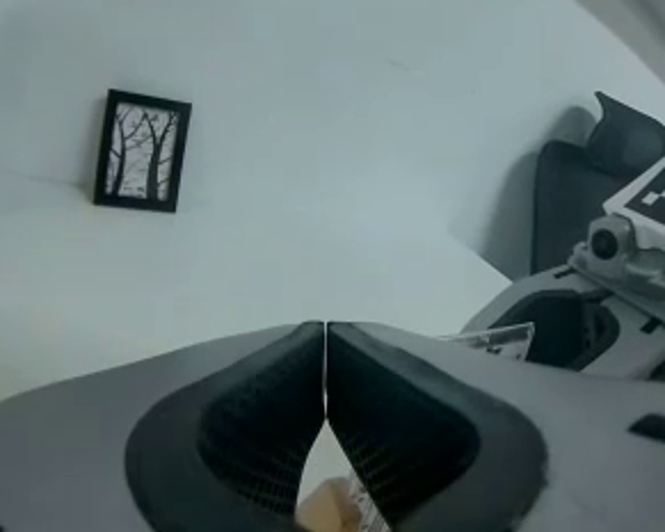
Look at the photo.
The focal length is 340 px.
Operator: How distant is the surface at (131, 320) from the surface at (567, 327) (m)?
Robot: Approximately 0.319 m
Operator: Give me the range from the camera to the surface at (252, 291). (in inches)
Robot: Approximately 14.8 in
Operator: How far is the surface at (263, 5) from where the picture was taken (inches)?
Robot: Approximately 14.0 in
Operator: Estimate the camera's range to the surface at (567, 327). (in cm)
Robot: Approximately 18.9 cm
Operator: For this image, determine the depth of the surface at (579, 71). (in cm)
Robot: Approximately 59.7 cm
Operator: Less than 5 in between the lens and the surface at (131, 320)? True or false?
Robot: False
